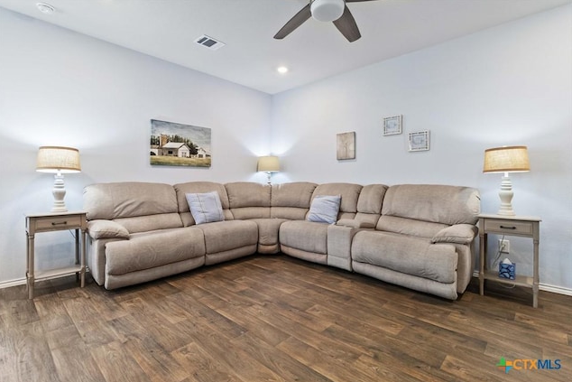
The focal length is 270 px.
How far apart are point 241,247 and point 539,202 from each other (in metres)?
3.24

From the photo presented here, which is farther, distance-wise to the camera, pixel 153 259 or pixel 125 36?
pixel 125 36

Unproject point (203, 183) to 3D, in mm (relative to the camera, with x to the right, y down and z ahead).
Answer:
(-1225, -106, 3963)

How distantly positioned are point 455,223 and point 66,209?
4.01 metres

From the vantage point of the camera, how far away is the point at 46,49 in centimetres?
280

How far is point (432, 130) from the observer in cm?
330

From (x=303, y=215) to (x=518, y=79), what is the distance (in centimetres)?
292

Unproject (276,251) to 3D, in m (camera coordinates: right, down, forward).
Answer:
(-0.13, 0.84, 3.70)

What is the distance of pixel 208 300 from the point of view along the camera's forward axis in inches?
92.0

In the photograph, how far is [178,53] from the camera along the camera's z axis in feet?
11.4

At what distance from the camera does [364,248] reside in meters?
2.75

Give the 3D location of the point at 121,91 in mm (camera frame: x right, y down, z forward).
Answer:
(-2058, -1239, 3335)

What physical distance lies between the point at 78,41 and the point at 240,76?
2041mm

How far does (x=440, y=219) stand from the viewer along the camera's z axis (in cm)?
286

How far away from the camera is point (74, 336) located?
1.78 metres

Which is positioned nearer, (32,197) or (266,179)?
(32,197)

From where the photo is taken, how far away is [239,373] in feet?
4.77

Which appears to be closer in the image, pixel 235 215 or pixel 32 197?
pixel 32 197

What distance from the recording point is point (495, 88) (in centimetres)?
286

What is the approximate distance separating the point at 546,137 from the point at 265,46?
3103 mm

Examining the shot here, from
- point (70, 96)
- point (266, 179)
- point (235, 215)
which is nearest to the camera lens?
point (70, 96)

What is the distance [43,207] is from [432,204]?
13.6ft

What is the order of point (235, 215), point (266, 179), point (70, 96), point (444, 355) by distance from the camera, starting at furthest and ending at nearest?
point (266, 179) → point (235, 215) → point (70, 96) → point (444, 355)
